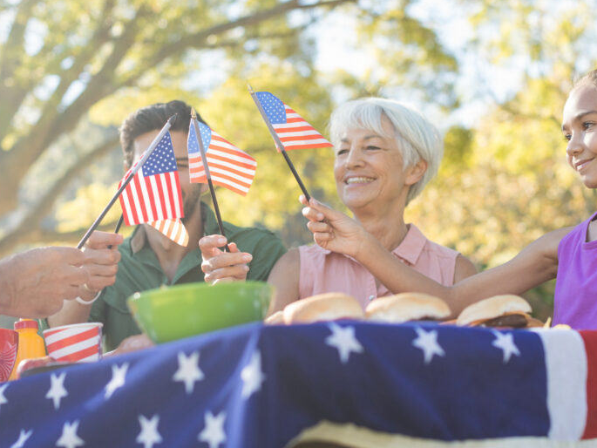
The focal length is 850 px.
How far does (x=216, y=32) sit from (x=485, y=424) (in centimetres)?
1049

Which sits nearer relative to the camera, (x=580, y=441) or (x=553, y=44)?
(x=580, y=441)

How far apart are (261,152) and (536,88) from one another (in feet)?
17.6

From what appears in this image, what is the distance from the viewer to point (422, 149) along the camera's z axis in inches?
130

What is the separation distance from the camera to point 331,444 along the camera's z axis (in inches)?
57.4

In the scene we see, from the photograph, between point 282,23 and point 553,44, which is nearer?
point 282,23

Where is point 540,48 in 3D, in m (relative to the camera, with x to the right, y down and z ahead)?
(4.30, -3.12, 15.15)

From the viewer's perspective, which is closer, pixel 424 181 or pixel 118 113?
pixel 424 181

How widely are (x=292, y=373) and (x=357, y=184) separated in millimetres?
2009

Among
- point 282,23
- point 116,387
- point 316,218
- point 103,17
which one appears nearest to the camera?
point 116,387

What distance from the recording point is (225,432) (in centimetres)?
124

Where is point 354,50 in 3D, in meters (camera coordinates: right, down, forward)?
(0.88, -2.73, 13.48)

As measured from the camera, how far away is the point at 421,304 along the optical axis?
1666 millimetres

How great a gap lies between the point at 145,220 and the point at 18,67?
919 centimetres

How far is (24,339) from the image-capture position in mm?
2261

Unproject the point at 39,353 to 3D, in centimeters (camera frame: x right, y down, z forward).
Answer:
(-69, 34, 226)

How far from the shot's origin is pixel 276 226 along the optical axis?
14893mm

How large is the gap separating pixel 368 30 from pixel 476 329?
11.6 meters

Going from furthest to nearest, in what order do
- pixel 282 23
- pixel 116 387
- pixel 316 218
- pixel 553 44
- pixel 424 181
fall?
pixel 553 44 > pixel 282 23 > pixel 424 181 > pixel 316 218 > pixel 116 387

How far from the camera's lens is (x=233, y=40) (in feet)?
40.6

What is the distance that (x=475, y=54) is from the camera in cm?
1411

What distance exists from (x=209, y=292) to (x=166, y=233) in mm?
1447

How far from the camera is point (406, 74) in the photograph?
43.2ft
